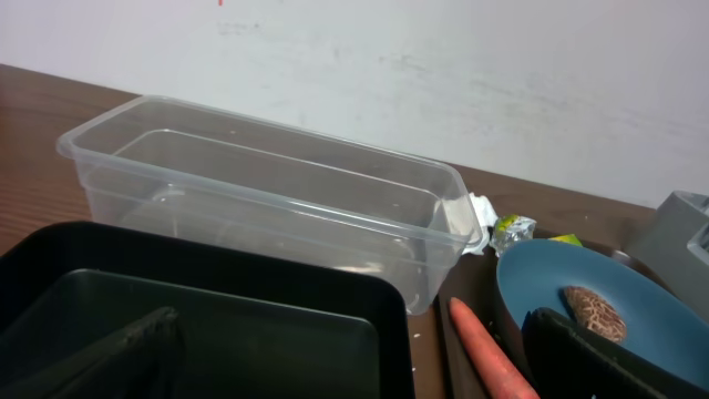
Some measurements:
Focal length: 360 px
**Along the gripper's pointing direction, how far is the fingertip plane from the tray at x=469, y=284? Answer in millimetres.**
224

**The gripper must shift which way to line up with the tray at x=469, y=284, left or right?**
right

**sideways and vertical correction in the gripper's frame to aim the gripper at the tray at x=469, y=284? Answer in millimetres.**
right: 116, down: 169

